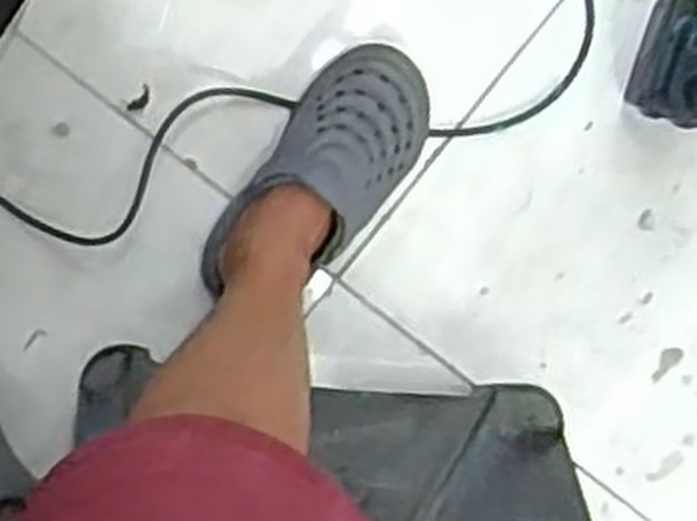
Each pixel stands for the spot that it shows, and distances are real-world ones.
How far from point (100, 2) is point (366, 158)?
27.8 cm

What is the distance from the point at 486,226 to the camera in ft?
3.620

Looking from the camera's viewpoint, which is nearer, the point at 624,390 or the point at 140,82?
the point at 140,82

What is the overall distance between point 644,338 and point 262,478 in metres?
0.619

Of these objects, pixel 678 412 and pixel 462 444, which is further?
pixel 678 412

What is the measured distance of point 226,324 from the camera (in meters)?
0.846

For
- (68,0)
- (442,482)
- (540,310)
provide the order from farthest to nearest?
1. (540,310)
2. (68,0)
3. (442,482)

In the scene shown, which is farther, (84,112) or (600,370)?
(600,370)

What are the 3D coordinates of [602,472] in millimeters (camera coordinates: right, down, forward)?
(244, 202, 1159)

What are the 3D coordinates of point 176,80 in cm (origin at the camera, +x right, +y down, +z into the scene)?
(-15.5, -16.2, 104.1)

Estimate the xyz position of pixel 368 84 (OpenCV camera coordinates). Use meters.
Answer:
(0.017, -0.153, 1.009)

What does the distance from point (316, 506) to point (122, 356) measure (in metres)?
0.489

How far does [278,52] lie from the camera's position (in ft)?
3.461

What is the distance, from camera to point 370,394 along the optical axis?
1.091 m

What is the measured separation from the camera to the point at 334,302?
3.600 ft

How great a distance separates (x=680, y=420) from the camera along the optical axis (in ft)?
3.813

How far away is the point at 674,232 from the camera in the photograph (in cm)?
113.7

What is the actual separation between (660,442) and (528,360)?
0.157 m

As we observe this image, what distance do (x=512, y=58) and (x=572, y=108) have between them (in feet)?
0.247

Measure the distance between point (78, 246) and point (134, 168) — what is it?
90 mm

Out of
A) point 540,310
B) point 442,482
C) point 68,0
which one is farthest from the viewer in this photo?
point 540,310

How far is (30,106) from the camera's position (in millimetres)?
1036

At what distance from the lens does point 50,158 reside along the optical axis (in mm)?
1038
